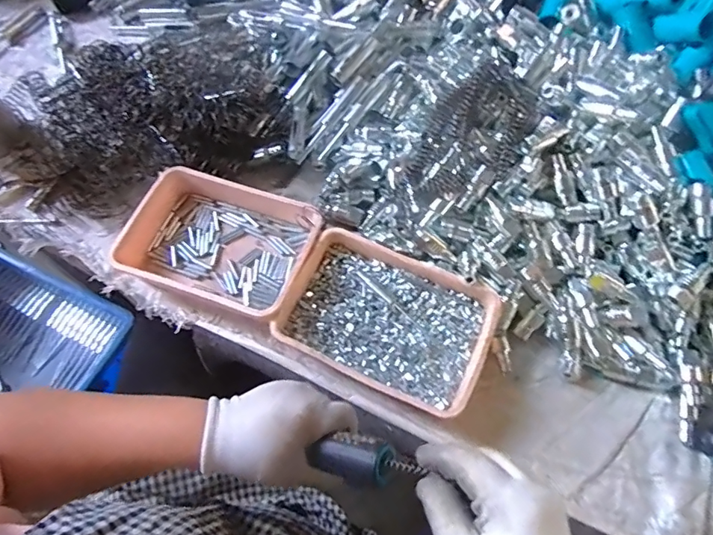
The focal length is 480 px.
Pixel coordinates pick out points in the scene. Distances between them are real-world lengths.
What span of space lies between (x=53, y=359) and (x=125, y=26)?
55.9cm

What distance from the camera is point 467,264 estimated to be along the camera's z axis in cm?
48.3

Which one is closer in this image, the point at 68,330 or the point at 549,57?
the point at 549,57

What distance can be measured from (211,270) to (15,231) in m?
0.247

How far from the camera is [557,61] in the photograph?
1.719ft

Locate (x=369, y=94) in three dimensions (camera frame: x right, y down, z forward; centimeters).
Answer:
(1.6, -21.3, 59.0)

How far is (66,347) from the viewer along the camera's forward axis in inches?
32.79

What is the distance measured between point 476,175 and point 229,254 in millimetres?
284

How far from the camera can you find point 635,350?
47.9cm

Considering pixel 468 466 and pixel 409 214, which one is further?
pixel 409 214

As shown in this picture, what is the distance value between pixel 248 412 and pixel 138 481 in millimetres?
106

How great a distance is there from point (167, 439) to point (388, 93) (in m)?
0.452

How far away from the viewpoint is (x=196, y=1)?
2.349 feet

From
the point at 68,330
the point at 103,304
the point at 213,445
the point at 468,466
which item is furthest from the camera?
the point at 68,330

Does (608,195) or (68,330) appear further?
(68,330)

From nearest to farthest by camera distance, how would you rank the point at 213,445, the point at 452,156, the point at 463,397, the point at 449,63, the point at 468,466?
the point at 468,466 < the point at 213,445 < the point at 463,397 < the point at 452,156 < the point at 449,63

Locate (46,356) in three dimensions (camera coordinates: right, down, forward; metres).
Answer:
(-0.536, 0.154, 0.827)

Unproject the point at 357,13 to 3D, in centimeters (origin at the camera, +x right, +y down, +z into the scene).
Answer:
(0.1, -33.0, 62.0)

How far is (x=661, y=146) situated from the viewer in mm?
479

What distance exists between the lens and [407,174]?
523 mm

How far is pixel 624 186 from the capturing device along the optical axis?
19.13 inches

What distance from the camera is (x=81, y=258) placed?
0.549 meters

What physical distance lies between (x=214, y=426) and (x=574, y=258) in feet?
1.226
